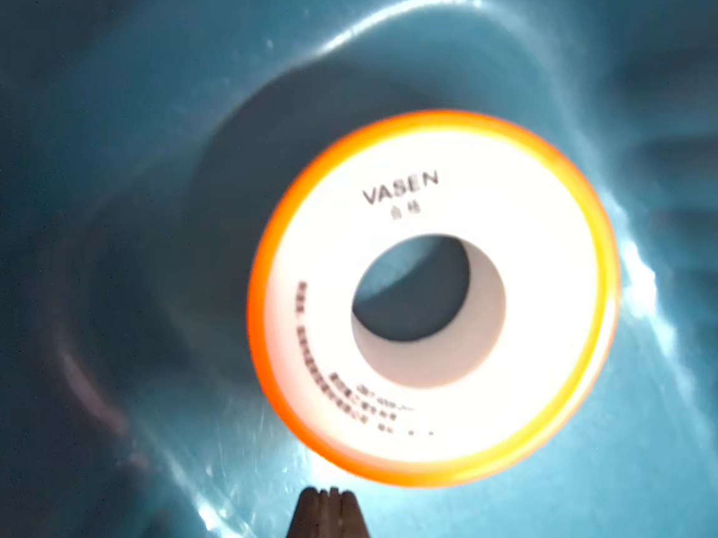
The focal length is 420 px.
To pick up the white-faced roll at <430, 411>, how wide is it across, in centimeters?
6.6 cm
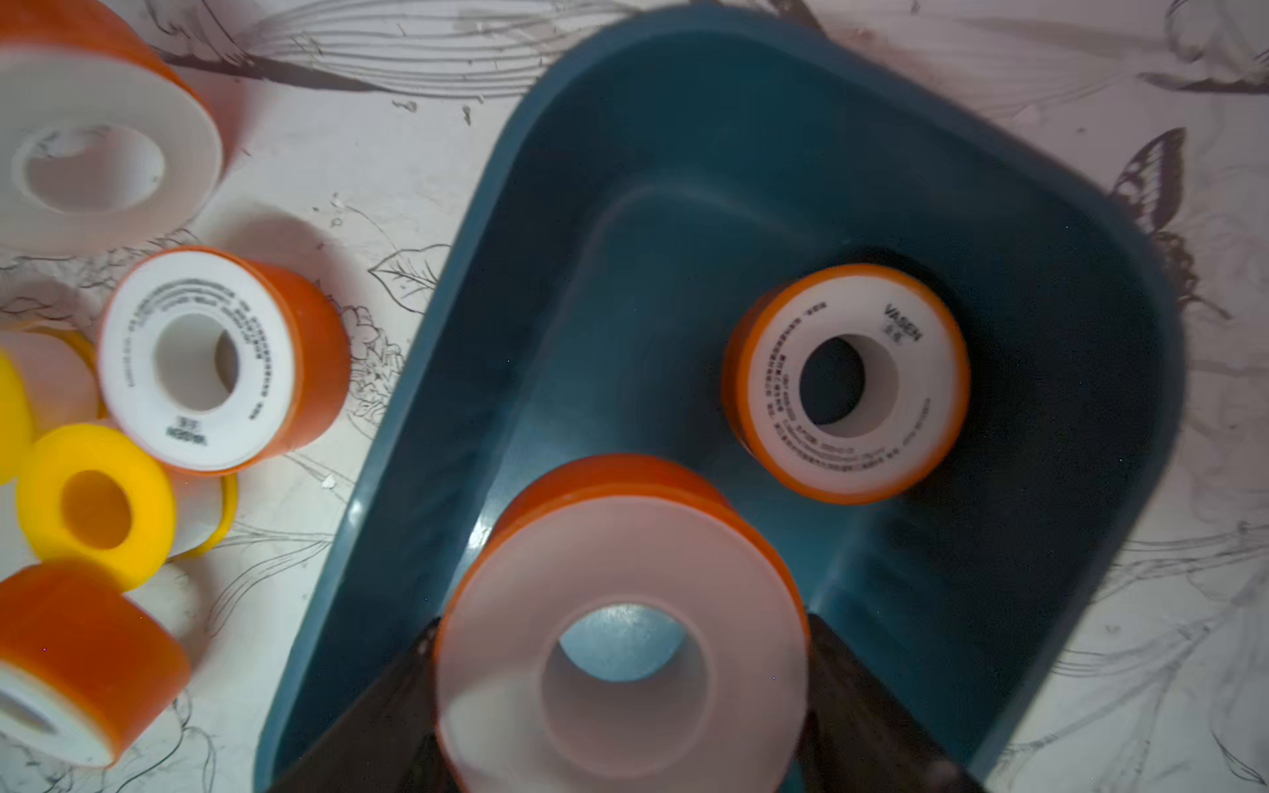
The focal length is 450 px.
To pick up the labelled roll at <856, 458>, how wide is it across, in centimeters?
7.2 cm
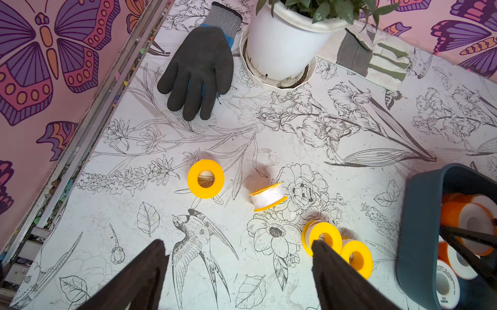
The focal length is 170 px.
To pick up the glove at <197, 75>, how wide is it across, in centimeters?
11.1 cm
